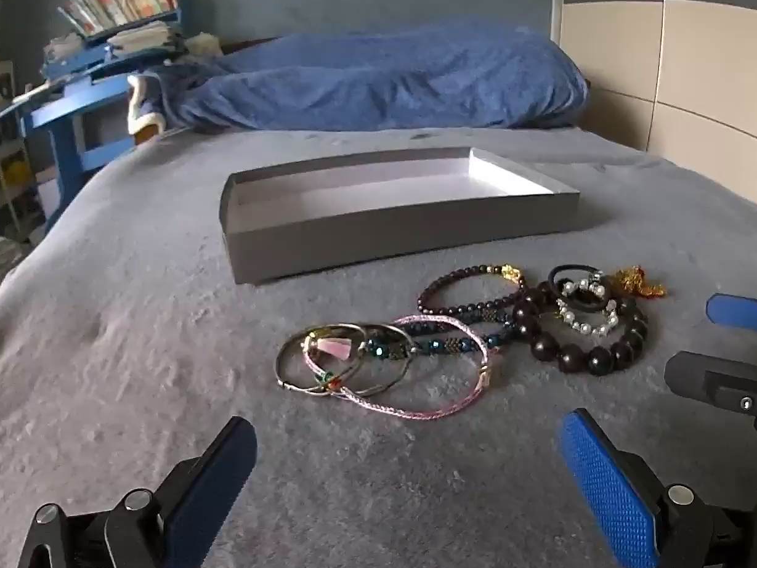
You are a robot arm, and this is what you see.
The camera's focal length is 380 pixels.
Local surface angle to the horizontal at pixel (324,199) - 3°
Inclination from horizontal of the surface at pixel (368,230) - 87°
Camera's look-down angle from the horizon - 31°
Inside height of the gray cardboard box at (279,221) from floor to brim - 4cm
